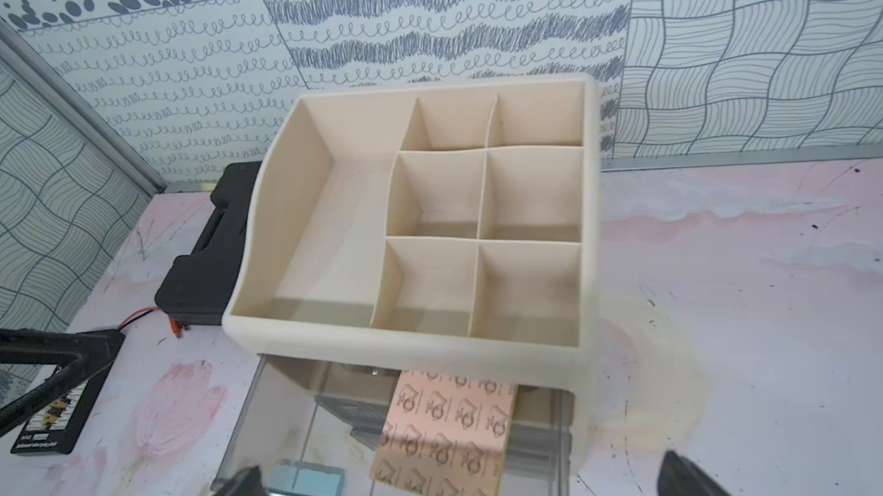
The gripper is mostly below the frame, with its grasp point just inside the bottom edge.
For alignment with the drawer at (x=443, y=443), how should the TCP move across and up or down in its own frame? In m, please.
You'd move 0.011 meters left and 0.126 meters down.
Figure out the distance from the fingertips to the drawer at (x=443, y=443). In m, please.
Looks like 0.172 meters.
